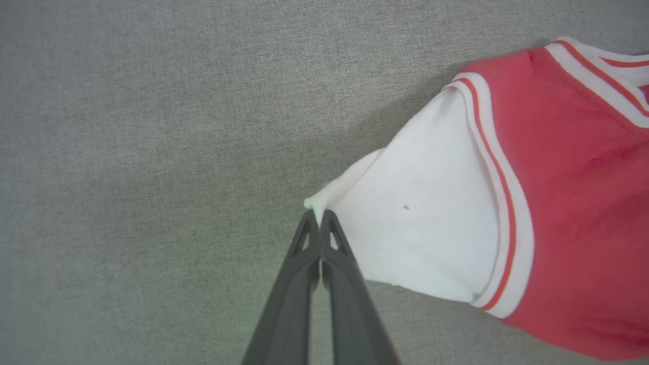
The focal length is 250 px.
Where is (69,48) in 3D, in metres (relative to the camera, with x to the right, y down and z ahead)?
(-0.193, -0.096, 0.176)

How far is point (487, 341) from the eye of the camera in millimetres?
156

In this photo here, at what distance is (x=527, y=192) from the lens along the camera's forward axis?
0.497 ft

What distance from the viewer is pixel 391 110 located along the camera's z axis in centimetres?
16.3

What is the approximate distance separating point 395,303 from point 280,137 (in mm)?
128

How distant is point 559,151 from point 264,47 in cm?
20.6

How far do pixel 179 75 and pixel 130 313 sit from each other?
160mm

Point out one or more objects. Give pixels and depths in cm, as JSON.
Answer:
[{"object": "garment", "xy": [436, 212], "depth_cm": 14.7}]

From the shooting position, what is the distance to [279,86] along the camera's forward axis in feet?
0.543

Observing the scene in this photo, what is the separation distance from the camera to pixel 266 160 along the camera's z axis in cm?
15.9

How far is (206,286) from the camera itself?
0.500 ft

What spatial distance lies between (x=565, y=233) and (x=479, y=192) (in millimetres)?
62

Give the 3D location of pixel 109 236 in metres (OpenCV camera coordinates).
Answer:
(-0.140, 0.040, 0.157)

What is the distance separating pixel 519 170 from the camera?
6.01 inches

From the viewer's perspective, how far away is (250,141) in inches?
6.32
